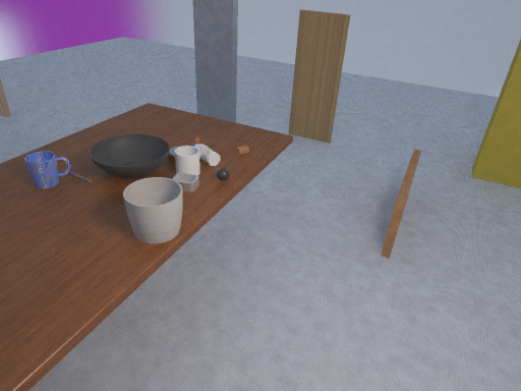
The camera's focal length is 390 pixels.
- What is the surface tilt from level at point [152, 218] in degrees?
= 87
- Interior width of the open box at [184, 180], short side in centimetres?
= 4.9
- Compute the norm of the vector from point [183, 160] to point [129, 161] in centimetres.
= 23.1
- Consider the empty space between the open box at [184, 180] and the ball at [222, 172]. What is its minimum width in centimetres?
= 6.1
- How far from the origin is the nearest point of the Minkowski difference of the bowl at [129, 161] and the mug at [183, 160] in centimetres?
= 1.8
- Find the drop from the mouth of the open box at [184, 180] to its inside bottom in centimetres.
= 2.6
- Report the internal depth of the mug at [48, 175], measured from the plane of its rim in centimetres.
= 8.4
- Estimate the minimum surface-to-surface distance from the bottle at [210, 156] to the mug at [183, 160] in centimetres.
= 1.1
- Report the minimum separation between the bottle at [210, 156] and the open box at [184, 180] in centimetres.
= 11.2
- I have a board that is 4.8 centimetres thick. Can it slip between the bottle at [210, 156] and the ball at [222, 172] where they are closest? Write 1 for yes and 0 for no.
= 1
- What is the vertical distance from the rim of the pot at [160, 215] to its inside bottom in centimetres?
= 11.2
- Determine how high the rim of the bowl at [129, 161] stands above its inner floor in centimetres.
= 7.4
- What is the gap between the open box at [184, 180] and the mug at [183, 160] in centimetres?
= 1.7
